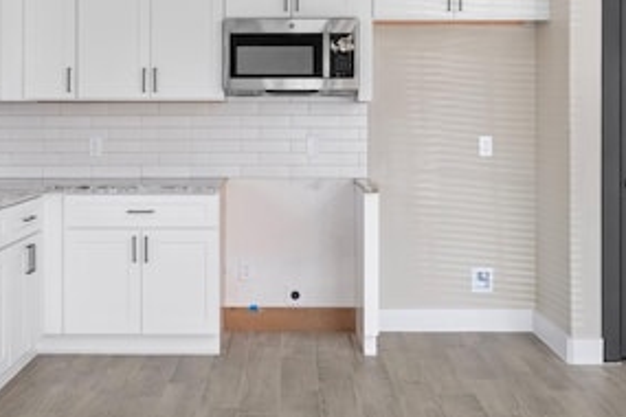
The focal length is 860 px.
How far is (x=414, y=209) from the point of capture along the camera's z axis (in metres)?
5.37

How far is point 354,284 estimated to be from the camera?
17.6 ft

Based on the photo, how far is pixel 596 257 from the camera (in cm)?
476

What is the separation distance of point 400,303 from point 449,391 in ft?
3.86

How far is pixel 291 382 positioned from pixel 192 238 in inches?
37.5

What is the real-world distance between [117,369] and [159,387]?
0.39m

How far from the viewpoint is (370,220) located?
466cm

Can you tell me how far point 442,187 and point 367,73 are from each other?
3.00ft

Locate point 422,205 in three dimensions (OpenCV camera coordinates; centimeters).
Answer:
(67, -3, 537)

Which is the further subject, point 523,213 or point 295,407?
point 523,213

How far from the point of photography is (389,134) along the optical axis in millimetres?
5306

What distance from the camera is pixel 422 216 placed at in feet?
17.6

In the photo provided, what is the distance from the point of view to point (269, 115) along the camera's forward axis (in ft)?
17.3

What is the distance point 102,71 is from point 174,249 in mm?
1144

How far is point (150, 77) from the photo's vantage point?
193 inches

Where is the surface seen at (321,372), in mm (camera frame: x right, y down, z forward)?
(39, 834, 4557)

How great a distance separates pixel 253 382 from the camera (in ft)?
14.3

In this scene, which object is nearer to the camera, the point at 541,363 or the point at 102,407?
the point at 102,407

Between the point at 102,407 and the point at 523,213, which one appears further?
the point at 523,213

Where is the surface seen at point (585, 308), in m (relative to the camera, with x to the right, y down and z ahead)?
(1.46, 0.52, 4.78)

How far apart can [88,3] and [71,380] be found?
6.96ft
